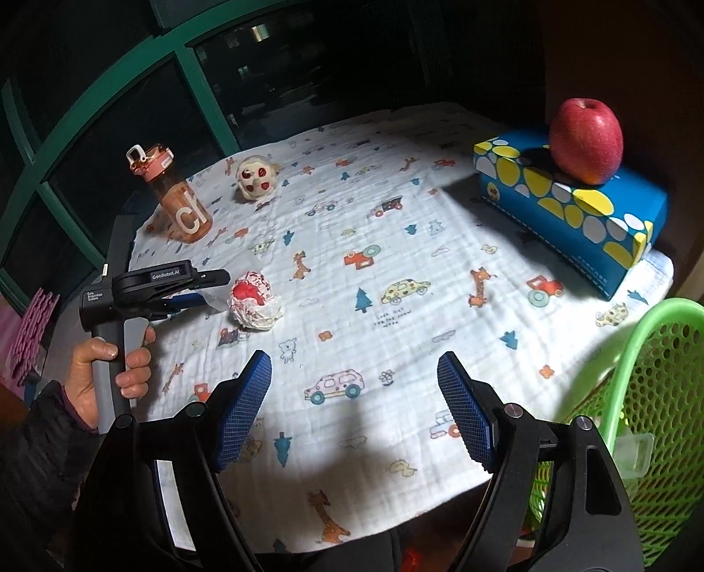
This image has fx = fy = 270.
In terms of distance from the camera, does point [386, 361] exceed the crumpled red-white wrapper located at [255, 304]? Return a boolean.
False
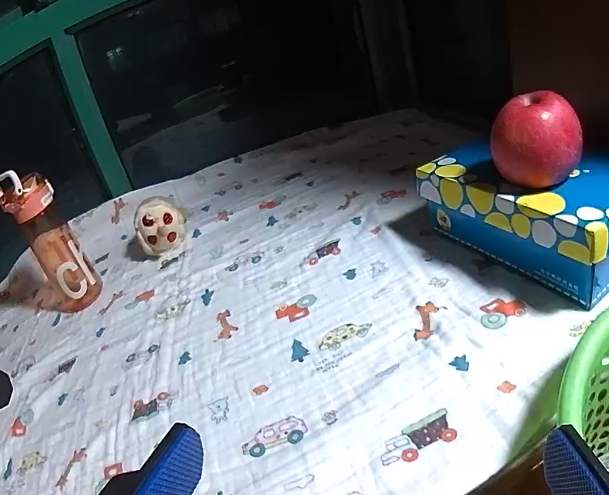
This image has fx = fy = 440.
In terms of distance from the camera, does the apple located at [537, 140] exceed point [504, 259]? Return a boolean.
False
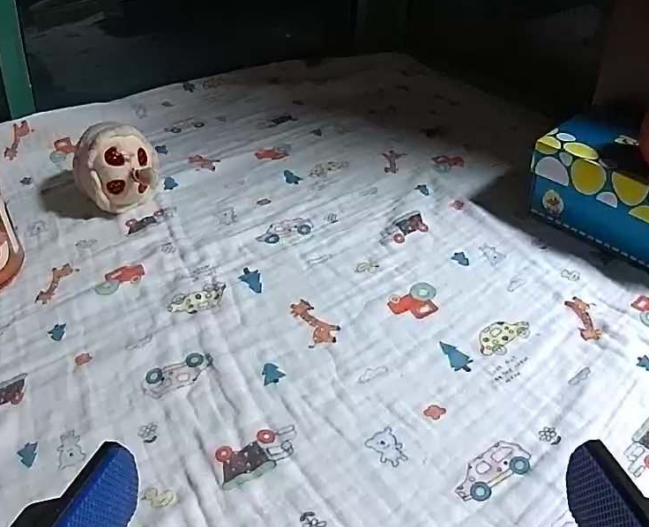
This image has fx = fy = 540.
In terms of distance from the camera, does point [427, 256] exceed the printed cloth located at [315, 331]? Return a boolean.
True
